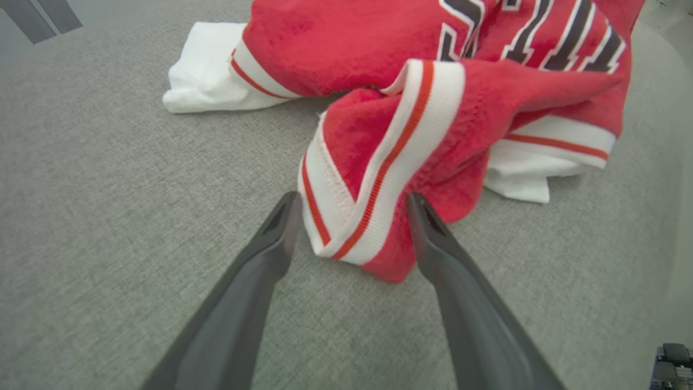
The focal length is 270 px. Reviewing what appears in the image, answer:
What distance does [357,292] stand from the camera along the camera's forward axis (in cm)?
10.1

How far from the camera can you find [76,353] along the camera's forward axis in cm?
8.0

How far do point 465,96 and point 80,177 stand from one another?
0.164 m

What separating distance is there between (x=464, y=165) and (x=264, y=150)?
9.1cm

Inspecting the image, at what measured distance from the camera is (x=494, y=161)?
121mm

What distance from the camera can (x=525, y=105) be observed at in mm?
89

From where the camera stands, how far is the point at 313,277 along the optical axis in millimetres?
102

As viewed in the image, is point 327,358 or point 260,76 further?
point 260,76

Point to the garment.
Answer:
[351, 43]

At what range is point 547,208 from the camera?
5.26 inches

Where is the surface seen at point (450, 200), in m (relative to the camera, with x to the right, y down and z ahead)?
(0.043, 0.006, 0.107)

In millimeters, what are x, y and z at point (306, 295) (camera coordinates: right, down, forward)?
(-15, 41, 98)

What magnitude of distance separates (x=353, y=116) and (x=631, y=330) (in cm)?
15.7

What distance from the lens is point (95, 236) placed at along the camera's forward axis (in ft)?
0.332

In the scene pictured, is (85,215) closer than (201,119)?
Yes

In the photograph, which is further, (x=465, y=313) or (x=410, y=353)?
(x=410, y=353)

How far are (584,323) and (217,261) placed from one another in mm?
156

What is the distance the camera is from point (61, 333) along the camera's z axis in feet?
0.271
